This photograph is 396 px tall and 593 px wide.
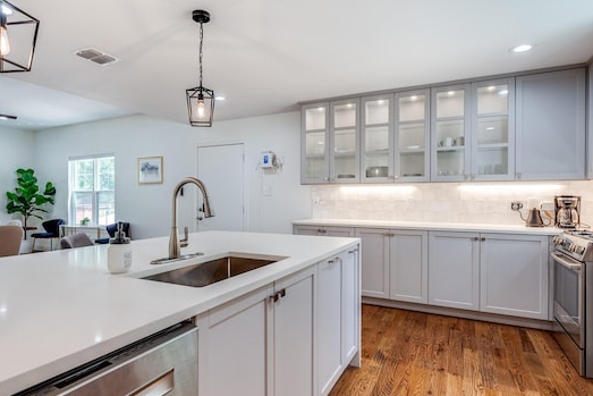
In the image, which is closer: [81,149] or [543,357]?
[543,357]

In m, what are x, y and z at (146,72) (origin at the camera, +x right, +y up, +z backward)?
(-1.44, 1.20, -3.34)

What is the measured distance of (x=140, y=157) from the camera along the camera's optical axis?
20.0 feet

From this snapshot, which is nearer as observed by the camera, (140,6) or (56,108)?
(140,6)

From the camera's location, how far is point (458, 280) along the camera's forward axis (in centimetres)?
344

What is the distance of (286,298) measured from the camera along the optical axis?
1.45 m

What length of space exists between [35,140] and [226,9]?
737 cm

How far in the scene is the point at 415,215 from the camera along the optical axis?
13.6 feet

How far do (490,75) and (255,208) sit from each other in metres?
3.27

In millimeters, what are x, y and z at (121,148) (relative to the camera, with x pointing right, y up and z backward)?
(-3207, 906, -6287)

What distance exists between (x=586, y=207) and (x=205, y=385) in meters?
3.94

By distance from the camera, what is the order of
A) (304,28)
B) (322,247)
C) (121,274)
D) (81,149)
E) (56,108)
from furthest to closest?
(81,149) → (56,108) → (304,28) → (322,247) → (121,274)

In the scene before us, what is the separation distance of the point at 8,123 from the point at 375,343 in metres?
7.80

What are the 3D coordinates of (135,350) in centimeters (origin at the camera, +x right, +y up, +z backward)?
(-38, -36, -79)

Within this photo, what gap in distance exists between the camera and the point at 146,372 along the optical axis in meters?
0.79

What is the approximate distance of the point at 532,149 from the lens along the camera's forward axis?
11.2ft

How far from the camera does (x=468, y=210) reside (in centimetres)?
390

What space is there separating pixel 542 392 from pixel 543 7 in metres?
2.43

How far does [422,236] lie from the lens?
11.8 ft

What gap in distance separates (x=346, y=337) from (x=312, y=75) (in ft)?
8.06

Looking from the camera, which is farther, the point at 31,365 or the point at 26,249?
the point at 26,249

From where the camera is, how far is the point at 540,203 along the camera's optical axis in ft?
11.8

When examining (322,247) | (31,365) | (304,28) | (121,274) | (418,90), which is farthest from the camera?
(418,90)
